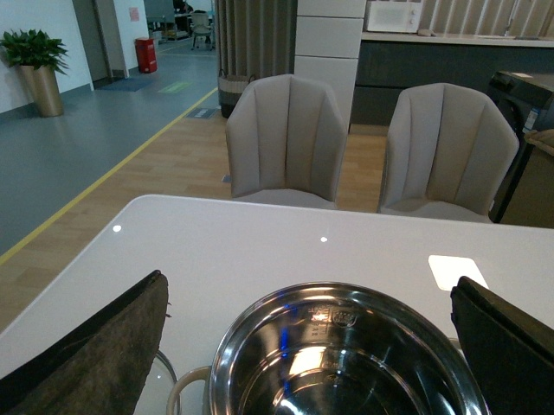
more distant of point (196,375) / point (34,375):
point (196,375)
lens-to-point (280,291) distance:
38.6 centimeters
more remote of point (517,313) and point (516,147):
point (516,147)
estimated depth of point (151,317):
8.9 centimeters
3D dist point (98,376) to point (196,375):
27.7 centimeters
